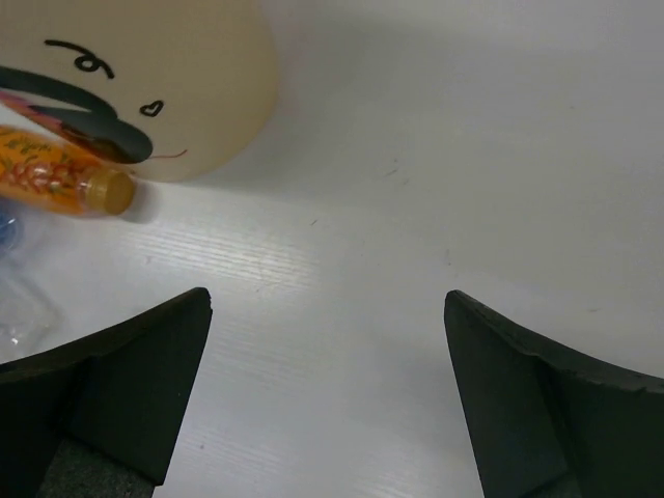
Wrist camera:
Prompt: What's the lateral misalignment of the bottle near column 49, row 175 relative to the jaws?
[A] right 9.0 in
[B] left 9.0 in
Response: B

